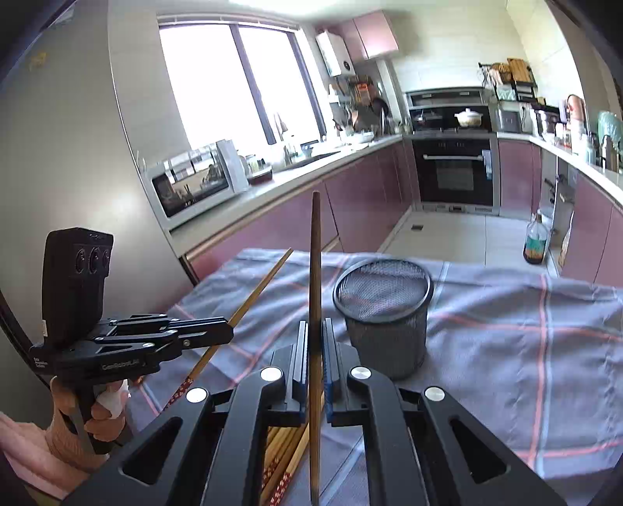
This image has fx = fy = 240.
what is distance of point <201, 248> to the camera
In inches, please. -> 26.2
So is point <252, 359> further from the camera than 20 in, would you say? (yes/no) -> No.
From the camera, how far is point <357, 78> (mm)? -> 2015
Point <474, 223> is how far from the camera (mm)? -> 1739
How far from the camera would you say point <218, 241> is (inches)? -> 27.7
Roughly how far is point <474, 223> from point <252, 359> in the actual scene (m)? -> 2.154
